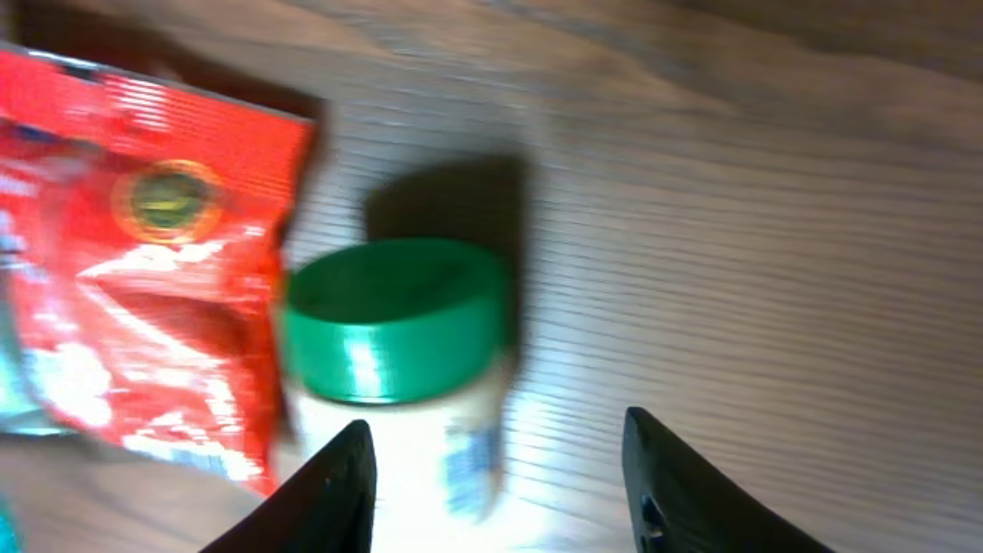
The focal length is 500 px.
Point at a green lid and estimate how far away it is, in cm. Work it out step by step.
Pixel: (393, 314)
Edges: (284, 321), (504, 321)
Span in the image = 504 − 284 = 220 px
Actual span ≈ 6.1 cm
Depth = focal length × actual span / span in the image = 500 × 6.1 / 220 = 13.9 cm
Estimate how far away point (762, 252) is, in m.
0.165
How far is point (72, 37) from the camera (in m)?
0.166
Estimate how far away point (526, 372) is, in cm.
19.4
